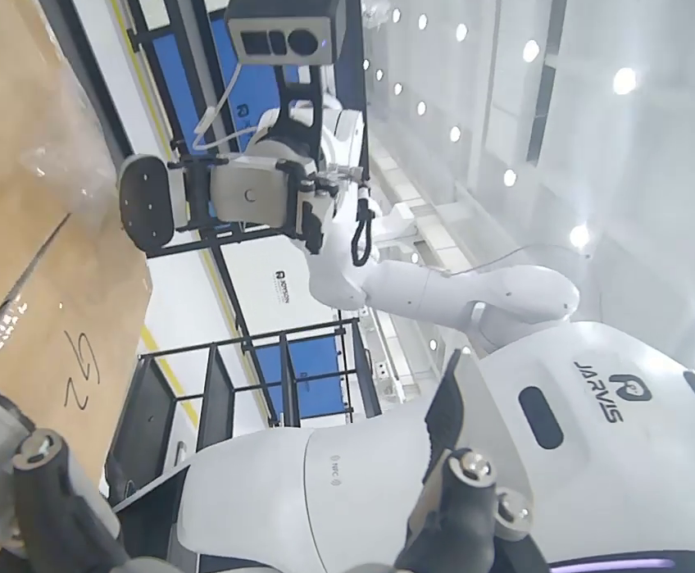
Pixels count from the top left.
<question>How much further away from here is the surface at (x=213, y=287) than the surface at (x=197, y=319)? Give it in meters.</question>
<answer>0.57</answer>
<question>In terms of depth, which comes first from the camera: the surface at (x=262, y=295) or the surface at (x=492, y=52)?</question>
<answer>surface at (x=262, y=295)</answer>
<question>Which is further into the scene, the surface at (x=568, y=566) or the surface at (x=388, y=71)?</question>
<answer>surface at (x=388, y=71)</answer>
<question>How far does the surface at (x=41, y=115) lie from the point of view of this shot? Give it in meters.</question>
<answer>0.20</answer>
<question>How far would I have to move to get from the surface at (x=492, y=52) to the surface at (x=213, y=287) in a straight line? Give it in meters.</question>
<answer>4.31</answer>
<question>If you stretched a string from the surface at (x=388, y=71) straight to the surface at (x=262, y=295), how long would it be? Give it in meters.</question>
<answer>4.47</answer>
